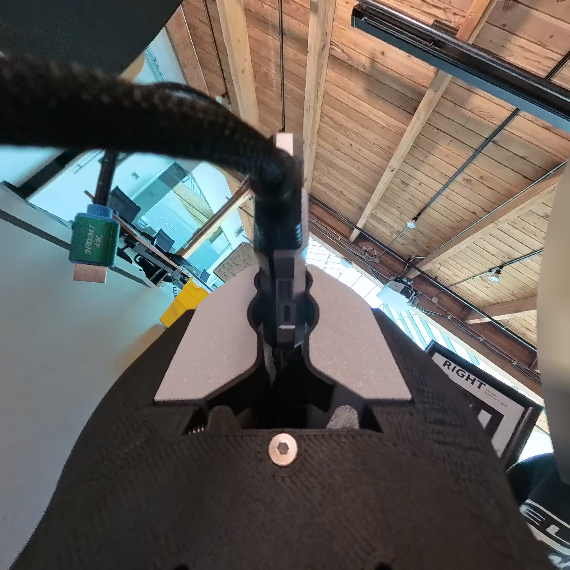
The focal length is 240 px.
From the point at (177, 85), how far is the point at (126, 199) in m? 2.69
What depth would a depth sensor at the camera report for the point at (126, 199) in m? 2.83
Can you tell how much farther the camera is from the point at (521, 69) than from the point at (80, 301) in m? 1.16
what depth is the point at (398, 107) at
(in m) 2.51
